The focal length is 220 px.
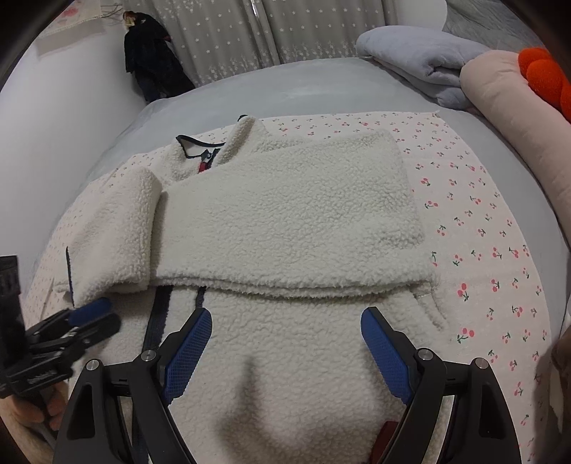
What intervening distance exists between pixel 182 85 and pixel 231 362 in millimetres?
2353

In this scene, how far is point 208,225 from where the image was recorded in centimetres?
21.8

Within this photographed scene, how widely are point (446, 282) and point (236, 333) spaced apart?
0.623 ft

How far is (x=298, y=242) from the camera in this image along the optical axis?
0.18m

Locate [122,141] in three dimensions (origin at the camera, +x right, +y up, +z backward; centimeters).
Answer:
(-80.9, 52.8, -75.9)

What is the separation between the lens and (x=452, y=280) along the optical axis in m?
0.16

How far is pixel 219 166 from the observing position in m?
0.27

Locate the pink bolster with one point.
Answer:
(507,117)

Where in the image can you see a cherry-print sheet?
(493, 250)

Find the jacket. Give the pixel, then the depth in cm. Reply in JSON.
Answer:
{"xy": [286, 228], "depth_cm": 19.5}

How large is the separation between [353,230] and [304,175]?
8.9 centimetres

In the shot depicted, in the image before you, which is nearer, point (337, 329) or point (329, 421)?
point (329, 421)

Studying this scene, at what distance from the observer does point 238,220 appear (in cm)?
21.3

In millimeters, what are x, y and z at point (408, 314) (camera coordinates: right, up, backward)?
(85, -46, -133)

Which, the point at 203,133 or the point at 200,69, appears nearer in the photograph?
the point at 203,133

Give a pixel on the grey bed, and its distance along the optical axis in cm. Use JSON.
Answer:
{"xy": [286, 89], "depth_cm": 56.7}

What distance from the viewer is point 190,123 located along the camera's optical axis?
56.0 cm

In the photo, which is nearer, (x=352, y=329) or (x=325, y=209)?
(x=352, y=329)

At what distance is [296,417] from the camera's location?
117 millimetres

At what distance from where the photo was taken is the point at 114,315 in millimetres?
188

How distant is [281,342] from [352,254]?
0.09 m
